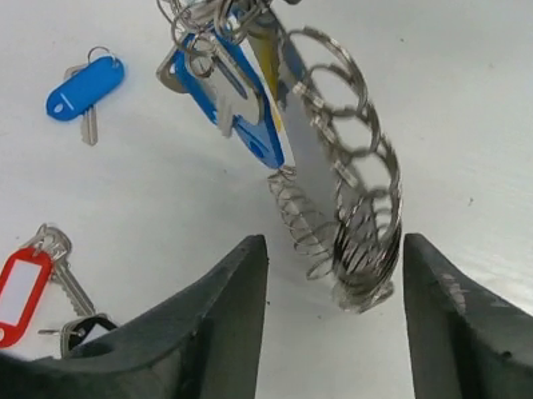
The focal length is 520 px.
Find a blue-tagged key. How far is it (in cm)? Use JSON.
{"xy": [80, 92], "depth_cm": 28.8}
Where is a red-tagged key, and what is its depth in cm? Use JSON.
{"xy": [27, 272], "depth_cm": 25.2}
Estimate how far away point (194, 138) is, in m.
0.28
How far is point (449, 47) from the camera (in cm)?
30.6
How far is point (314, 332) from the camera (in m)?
0.24
